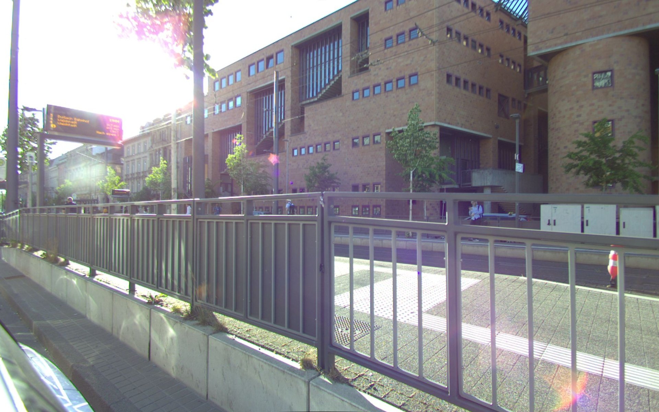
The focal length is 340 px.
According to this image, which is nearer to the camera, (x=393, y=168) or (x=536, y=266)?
(x=536, y=266)

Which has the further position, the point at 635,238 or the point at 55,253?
the point at 635,238

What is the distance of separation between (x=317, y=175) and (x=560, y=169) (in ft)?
63.0

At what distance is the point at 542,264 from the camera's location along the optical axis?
9.08 meters

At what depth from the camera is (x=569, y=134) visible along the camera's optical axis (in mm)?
24448

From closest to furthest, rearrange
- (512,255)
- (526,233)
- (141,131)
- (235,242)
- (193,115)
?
1. (193,115)
2. (512,255)
3. (526,233)
4. (235,242)
5. (141,131)

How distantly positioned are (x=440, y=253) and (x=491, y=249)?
1.54 m

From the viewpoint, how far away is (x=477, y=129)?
30.9m

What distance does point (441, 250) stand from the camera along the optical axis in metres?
11.5

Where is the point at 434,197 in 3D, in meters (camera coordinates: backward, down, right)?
(-24.27, -0.48, 7.76)

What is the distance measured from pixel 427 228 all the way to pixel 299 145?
25003 mm

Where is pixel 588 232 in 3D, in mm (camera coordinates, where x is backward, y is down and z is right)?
(-11106, 887, 8564)

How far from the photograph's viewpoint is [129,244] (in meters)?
3.78

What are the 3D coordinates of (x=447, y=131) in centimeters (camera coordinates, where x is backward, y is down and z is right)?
(-2965, -617, 1065)

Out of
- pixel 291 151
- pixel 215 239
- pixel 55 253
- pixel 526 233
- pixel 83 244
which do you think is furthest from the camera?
pixel 291 151

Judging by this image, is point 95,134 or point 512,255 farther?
point 512,255

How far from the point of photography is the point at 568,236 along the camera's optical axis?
11442mm

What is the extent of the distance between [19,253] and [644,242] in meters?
16.7

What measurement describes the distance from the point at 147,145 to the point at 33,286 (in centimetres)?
6670

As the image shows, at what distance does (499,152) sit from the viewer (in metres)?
35.6

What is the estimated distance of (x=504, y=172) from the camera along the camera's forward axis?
30.0m

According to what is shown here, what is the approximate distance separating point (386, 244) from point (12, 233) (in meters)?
11.4

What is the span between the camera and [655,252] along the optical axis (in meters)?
8.77
